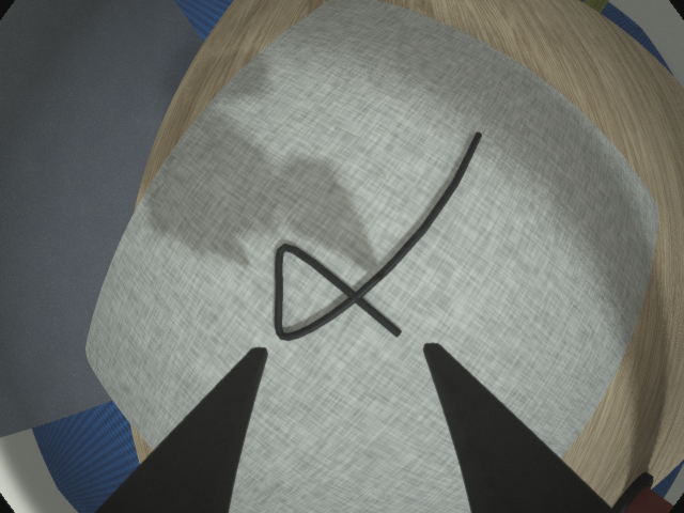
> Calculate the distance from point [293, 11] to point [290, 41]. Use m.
approximately 0.065 m
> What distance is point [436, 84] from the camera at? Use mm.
approximately 157 mm
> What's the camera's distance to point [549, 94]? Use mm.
approximately 147 mm
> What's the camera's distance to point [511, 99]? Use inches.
approximately 5.9 in
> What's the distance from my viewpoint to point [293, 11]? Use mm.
approximately 185 mm
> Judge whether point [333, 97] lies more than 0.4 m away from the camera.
no
